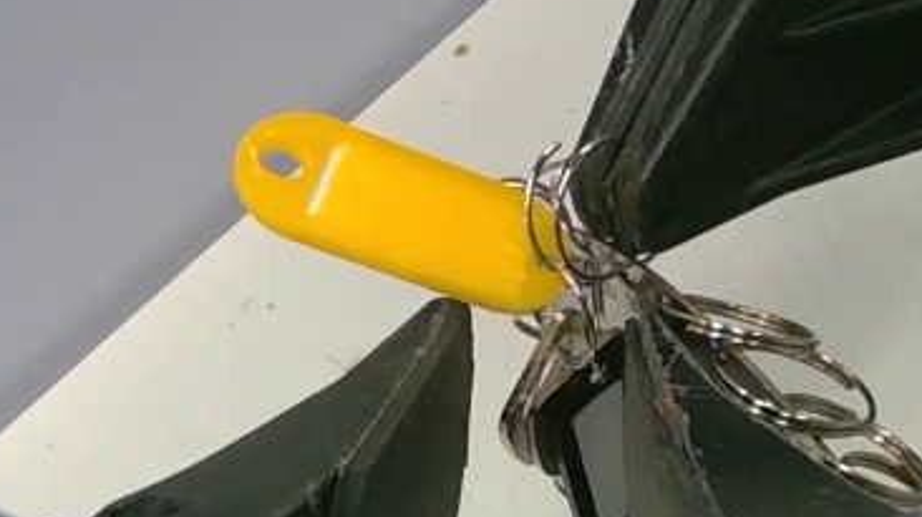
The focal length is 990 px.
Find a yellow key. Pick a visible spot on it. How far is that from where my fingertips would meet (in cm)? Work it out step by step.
Where the fingertips would meet: at (543, 327), depth ≈ 14.9 cm
Yellow key: at (333, 187), depth ≈ 14.0 cm
Ahead = object depth - fingertip depth = 14.0 - 14.9 = -0.9 cm
Right of the fingertips ≈ -2.9 cm
Down from the fingertips ≈ -2.1 cm
Distance = √(ahead² + right² + down²) = √((-0.9)² + (-2.9)² + (-2.1)²) = 3.7 cm
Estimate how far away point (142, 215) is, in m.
0.706
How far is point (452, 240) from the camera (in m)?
0.143
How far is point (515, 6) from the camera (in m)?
0.863
